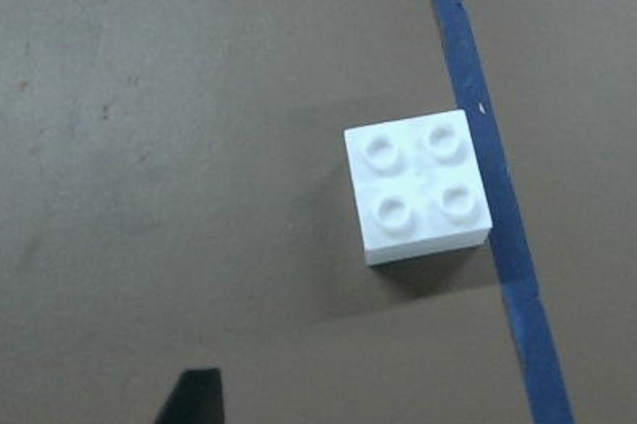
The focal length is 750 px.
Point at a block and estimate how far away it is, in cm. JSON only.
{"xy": [421, 199], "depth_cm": 18.3}
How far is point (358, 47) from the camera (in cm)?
22.2
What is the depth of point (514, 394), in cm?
18.6
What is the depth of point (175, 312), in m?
0.191
